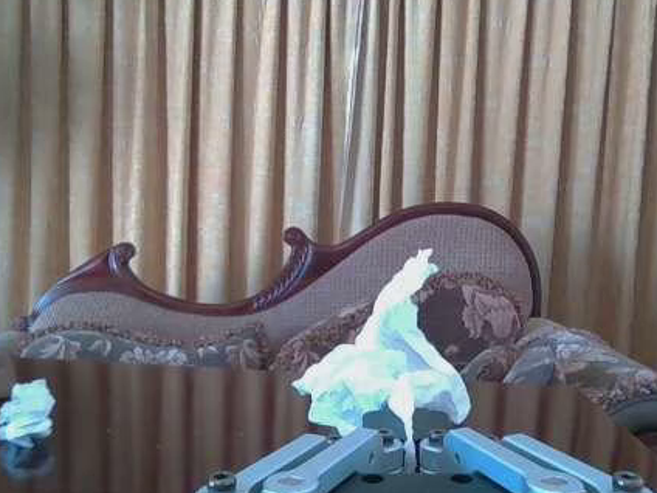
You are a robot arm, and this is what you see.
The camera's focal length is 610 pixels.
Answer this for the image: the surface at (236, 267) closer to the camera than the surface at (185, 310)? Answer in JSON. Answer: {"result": false}
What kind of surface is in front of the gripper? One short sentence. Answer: It's a dark, glossy tabletop.
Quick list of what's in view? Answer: Crumpled white tissues, gripper, table, sofa, cushions, curtains
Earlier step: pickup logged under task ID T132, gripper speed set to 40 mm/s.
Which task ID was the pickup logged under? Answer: The pickup was logged under task ID T132.
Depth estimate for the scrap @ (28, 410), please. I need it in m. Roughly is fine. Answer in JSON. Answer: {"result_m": 0.5}
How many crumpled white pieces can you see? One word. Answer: Two
